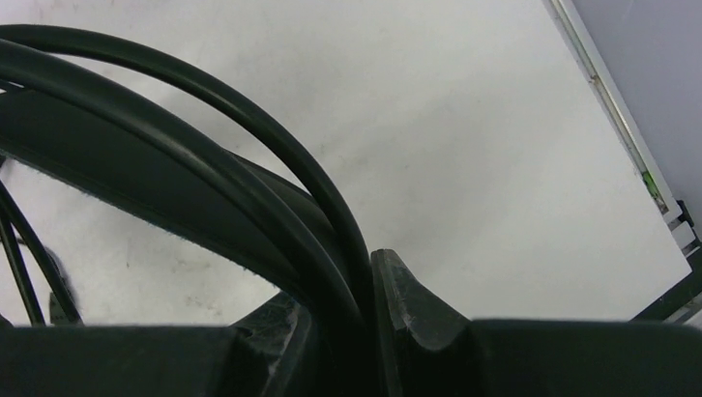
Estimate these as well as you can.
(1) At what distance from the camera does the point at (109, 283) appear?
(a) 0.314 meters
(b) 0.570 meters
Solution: a
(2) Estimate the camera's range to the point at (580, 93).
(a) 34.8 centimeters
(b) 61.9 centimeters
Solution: a
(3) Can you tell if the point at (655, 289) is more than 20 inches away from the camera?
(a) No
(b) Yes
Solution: a
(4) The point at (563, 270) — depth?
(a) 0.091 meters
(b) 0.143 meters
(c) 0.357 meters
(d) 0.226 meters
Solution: c
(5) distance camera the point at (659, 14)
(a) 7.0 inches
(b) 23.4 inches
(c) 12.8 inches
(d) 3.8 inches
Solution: c
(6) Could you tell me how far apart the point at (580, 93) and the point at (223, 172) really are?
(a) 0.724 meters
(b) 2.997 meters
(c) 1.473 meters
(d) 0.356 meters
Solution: d
